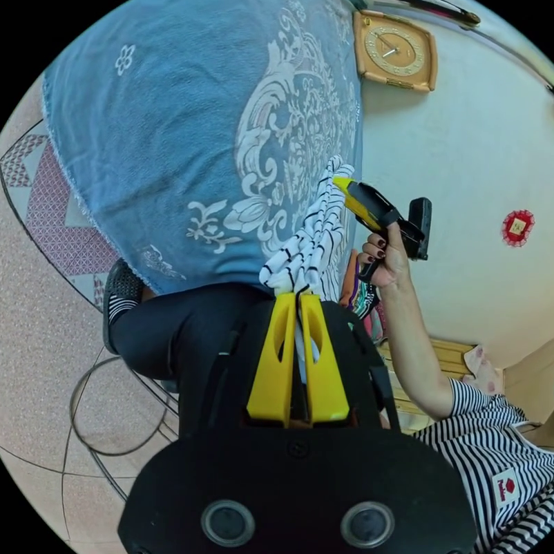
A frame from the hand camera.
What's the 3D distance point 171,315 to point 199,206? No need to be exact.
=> 18 cm
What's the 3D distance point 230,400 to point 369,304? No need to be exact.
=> 132 cm
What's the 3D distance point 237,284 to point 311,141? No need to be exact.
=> 26 cm
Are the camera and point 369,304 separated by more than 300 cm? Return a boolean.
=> false
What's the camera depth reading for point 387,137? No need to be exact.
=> 89 cm
